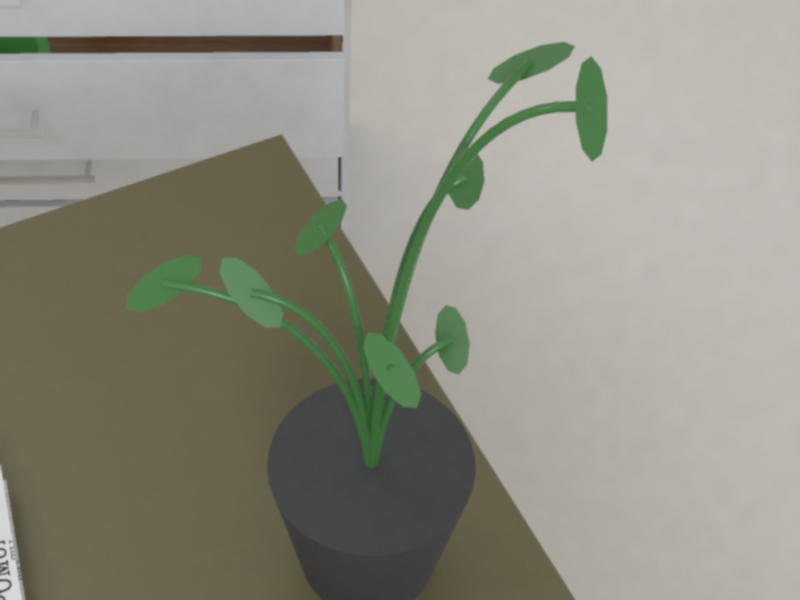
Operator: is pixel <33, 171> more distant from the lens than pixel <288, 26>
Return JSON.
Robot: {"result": true}
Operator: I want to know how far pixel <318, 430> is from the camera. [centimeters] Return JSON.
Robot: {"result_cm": 76.4}
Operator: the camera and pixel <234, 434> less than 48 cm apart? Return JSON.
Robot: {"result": false}
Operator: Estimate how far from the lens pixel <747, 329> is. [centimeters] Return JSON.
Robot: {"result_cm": 210.8}
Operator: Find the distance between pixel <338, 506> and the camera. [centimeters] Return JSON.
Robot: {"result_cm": 73.8}
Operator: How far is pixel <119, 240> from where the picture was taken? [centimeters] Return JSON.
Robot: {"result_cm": 95.3}
